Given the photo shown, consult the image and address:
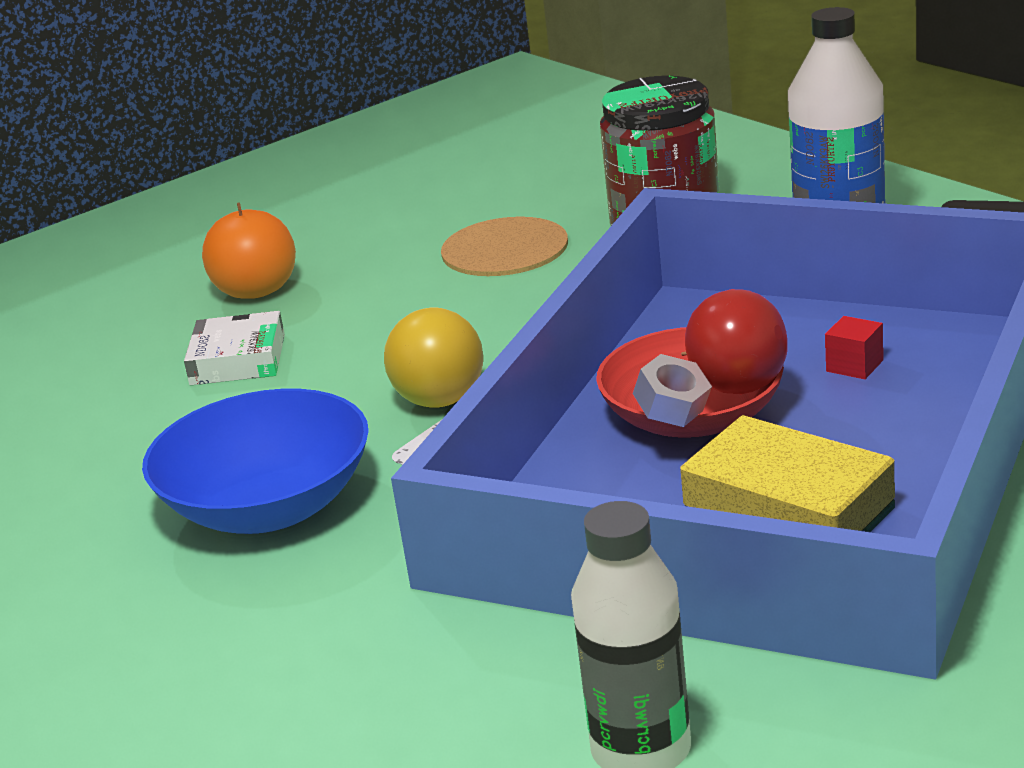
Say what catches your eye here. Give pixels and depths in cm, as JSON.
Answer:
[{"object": "sponge", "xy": [790, 477], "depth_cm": 100.5}, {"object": "bottle", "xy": [836, 117], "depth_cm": 125.3}]

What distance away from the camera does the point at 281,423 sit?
45.56 inches

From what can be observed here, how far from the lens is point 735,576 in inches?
36.08

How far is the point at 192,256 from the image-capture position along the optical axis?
1.470 m

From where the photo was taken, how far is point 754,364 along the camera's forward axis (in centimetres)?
108.6

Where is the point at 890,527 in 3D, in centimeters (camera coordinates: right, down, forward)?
(21.5, 8.2, 101.0)

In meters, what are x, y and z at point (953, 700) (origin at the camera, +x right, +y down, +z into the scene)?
(0.219, 0.157, 0.882)

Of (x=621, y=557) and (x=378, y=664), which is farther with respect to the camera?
(x=378, y=664)

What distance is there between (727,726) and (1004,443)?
256 millimetres

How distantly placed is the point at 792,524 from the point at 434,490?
19.9cm

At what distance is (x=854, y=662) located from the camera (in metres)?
0.912

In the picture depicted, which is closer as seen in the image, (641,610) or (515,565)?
(641,610)

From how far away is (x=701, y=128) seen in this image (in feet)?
4.414

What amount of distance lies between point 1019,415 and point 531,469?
11.66 inches

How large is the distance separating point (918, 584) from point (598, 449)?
0.294m

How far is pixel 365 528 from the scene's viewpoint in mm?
1081

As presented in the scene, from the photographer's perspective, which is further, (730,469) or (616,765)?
(730,469)

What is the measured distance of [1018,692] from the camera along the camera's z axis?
88.1 centimetres
